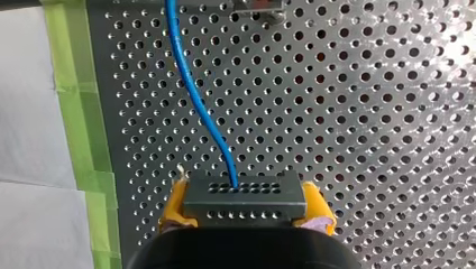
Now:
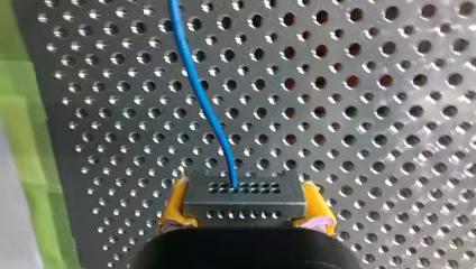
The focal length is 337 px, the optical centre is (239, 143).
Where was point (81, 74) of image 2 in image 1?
[146, 181]
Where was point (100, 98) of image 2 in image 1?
[157, 196]
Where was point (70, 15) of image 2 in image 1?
[143, 147]
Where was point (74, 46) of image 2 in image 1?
[143, 164]
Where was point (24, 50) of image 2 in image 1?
[109, 165]
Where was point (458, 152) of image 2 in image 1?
[388, 240]
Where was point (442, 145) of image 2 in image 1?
[377, 235]
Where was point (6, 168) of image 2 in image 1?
[82, 239]
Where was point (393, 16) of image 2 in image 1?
[340, 159]
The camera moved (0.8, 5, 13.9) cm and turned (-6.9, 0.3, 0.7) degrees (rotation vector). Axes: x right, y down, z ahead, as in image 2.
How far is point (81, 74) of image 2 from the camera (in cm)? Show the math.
Match in image 1: (146, 181)
Lens distortion: small
Corrected for the turn = (146, 181) rotated by (6.9, -0.3, -0.7) degrees = (145, 141)
Parallax in y = 141 - 74 = 67 px
Pixels from centre = 141 - 143 = -2 px
Depth = (focal length × move down - pixels from centre × move ahead) / parallax = (337 × 5 - (-2) × 13.9) / 67 = (1685 - (-27.8)) / 67 = 1712.8 / 67 = 25.6 cm
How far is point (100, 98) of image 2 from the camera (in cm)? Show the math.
Match in image 1: (157, 196)
Lens distortion: small
Corrected for the turn = (157, 196) rotated by (6.9, -0.3, -0.7) degrees = (156, 156)
Parallax in y = 156 - 98 = 58 px
Pixels from centre = 156 - 143 = 13 px
Depth = (focal length × move down - pixels from centre × move ahead) / parallax = (337 × 5 - 13 × 13.9) / 58 = (1685 - 180.7) / 58 = 1504.3 / 58 = 25.9 cm
